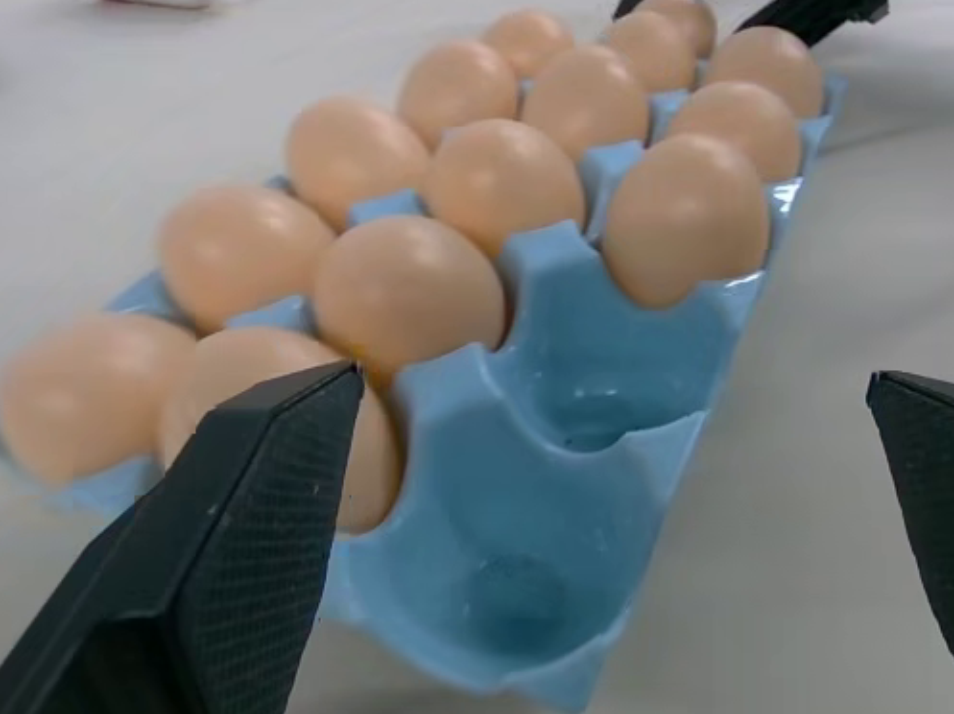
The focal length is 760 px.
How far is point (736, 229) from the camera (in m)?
0.181
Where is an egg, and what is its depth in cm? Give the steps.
Pixel: (686, 225)
Opposite edges: (602, 250), (761, 183)
Span in the image = sqrt((761 - 602)**2 + (250 - 183)**2) = 173 px
Real span ~ 4.3 cm
Distance = focal length * real span / span in the image = 760 * 4.3 / 173 = 18.9 cm
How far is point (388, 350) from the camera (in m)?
0.155
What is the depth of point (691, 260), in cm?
18.0
